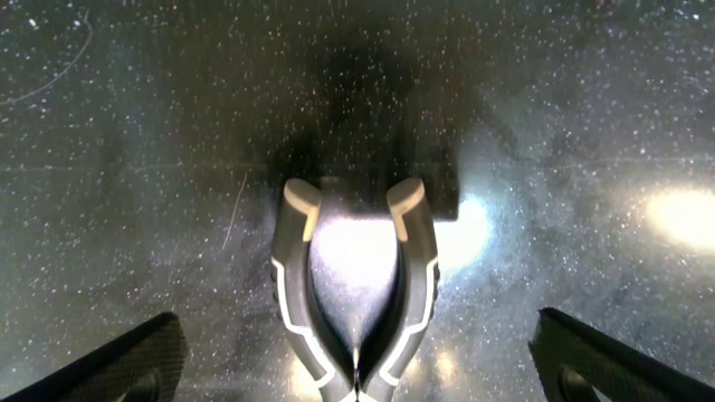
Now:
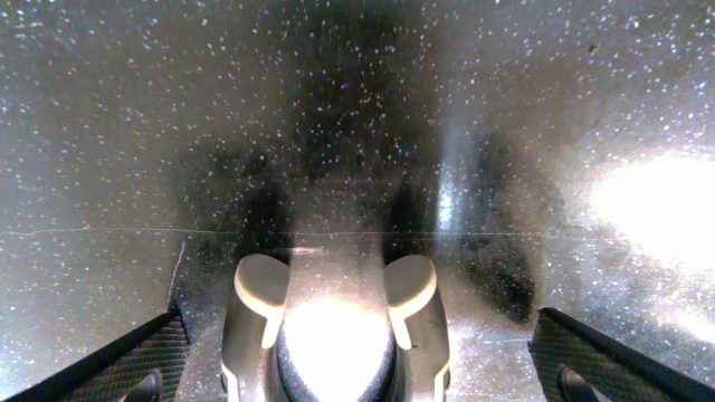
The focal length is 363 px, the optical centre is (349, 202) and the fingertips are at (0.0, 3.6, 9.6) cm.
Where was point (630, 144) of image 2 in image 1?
[558, 94]
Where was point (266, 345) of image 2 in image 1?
[306, 239]
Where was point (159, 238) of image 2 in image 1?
[229, 170]
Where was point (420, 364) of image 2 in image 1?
[415, 254]
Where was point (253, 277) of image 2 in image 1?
[296, 188]
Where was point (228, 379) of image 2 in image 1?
[277, 269]
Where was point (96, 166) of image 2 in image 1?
[191, 118]
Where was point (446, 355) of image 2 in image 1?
[434, 251]
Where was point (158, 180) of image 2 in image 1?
[231, 127]
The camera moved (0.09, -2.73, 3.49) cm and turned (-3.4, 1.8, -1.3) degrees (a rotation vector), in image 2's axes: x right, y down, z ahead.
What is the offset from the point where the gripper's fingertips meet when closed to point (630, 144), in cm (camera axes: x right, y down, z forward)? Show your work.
Same point in image 1: (558, 94)
Lens distortion: small
Corrected for the turn = (558, 94) rotated by (3.4, -1.8, 1.3) degrees = (550, 77)
Disparity in x = 550 - 630 = -80 px
Pixels from centre = 550 - 349 = 201 px
Depth = (focal length * move right - pixels from centre * move ahead) / disparity = (363 * 0.09 - 201 * 3.49) / (-80) = (32.67 - 701.49) / (-80) = -668.82 / (-80) = 8.4 cm
Right of the camera = (x - centre x) * depth / focal length = (630 - 349) * 8.4 / 363 = 6.5 cm
Down from the camera = (y - centre y) * depth / focal length = (144 - 202) * 8.4 / 363 = -1.3 cm
Offset = (right, down, depth) - fingertips = (6.5, -1.3, 8.4) - (0.0, 3.6, 9.6) = (6.5, -4.9, -1.2) cm
Between the fingers? no
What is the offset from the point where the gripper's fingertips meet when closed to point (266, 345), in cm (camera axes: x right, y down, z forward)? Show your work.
Same point in image 1: (306, 239)
Lens distortion: small
Corrected for the turn = (306, 239) rotated by (3.4, -1.8, 1.3) degrees = (294, 216)
Disparity in y = 216 - 345 = -129 px
Pixels from centre = 216 - 202 = 14 px
Depth = (focal length * move down - pixels from centre * move ahead) / disparity = (363 * (-2.73) - 14 * 3.49) / (-129) = (-990.99 - 48.86) / (-129) = -1039.85 / (-129) = 8.1 cm
Right of the camera = (x - centre x) * depth / focal length = (266 - 349) * 8.1 / 363 = -1.9 cm
Down from the camera = (y - centre y) * depth / focal length = (345 - 202) * 8.1 / 363 = 3.2 cm
Offset = (right, down, depth) - fingertips = (-1.9, 3.2, 8.1) - (0.0, 3.6, 9.6) = (-1.9, -0.4, -1.5) cm
Between the fingers? maybe
